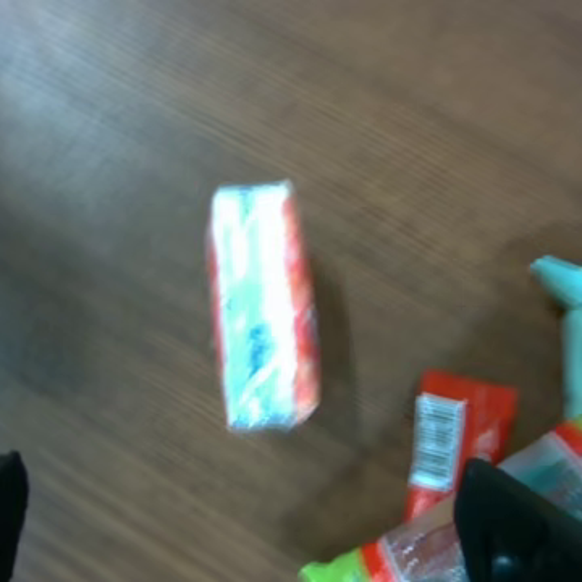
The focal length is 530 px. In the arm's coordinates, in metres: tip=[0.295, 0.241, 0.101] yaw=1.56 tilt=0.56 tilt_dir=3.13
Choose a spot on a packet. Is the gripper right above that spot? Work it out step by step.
Packet: pixel (265, 328)
Spot straight below the gripper: (242, 434)
Offset right in the picture ≈ 0.007 m
Offset up in the picture ≈ 0.031 m
Picture right, in the arm's axes = (cos(yaw), sin(yaw)) = (cos(1.56), sin(1.56)) = (0.011, 1.000)
Picture up, in the arm's axes = (-sin(yaw), cos(yaw)) = (-1.000, 0.011)
Move = offset right × picture right + offset up × picture up = 0.007 × (0.011, 1.000) + 0.031 × (-1.000, 0.011) = (-0.031, 0.007) m
New position = tip + move = (0.295, 0.241) + (-0.031, 0.007) = (0.264, 0.248) m
Distance to move = √((-0.031)² + 0.007²) = 0.032 m
Lined up (within 0.02 m)? 0.032 ≥ 0.02, so no
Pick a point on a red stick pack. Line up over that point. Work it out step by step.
Red stick pack: pixel (463, 406)
Spot straight below the gripper: (242, 434)
Offset right in the picture ≈ 0.083 m
Offset up in the picture ≈ 0.004 m
Picture right, in the arm's axes = (cos(yaw), sin(yaw)) = (cos(1.56), sin(1.56)) = (0.011, 1.000)
Picture up, in the arm's axes = (-sin(yaw), cos(yaw)) = (-1.000, 0.011)
Move = offset right × picture right + offset up × picture up = 0.083 × (0.011, 1.000) + 0.004 × (-1.000, 0.011) = (-0.003, 0.083) m
New position = tip + move = (0.295, 0.241) + (-0.003, 0.083) = (0.292, 0.324) m
Distance to move = √((-0.003)² + 0.083²) = 0.083 m
Lined up already (within 0.02 m)? 0.083 ≥ 0.02, so no
